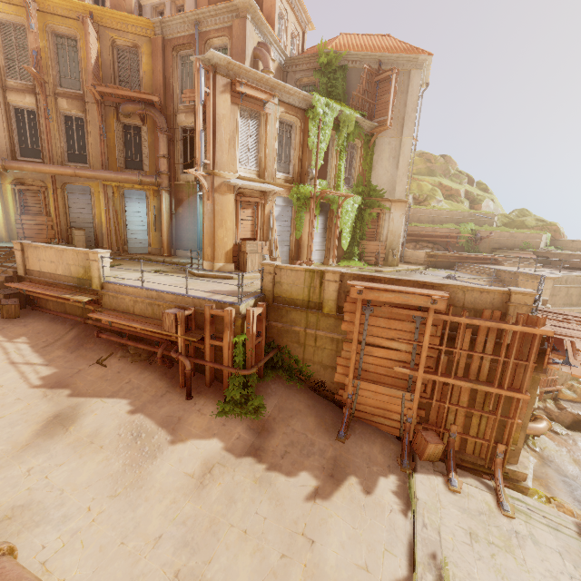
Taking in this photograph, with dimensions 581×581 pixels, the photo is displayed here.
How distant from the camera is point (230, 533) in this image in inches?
234

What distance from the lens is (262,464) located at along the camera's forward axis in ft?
24.8

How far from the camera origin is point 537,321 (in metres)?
7.60

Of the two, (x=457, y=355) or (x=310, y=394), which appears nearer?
(x=457, y=355)

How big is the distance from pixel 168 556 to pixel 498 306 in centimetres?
969

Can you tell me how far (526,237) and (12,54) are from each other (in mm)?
36516

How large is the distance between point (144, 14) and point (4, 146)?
1303 centimetres

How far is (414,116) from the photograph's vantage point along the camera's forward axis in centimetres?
1859

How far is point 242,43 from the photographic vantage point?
14.7 metres

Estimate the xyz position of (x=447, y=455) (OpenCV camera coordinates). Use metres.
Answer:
(4.80, 5.05, 8.90)

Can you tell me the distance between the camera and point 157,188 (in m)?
17.8

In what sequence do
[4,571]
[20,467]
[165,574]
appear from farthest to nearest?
[20,467] → [165,574] → [4,571]

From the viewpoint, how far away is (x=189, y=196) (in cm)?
1762

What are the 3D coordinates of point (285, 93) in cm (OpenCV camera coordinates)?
(-25, -978, 1445)

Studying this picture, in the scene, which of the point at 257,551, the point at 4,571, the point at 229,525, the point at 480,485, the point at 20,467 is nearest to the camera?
the point at 4,571

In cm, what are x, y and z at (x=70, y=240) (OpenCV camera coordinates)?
(-1314, -301, 1734)

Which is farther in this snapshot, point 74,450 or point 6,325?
point 6,325

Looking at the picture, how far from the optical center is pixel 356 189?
1925 centimetres

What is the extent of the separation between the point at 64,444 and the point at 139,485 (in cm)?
238

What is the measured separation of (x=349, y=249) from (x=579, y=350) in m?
14.2

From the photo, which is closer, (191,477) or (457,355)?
(191,477)

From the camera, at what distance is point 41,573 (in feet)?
16.2

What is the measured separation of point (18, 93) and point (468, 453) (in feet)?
85.4
